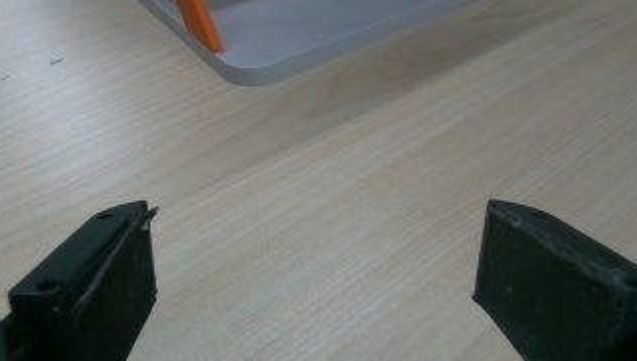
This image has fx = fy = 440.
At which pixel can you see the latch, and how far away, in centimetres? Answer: I can't answer that: there isn't a latch in the photo.
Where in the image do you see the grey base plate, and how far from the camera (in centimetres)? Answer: [339, 13], 30 cm
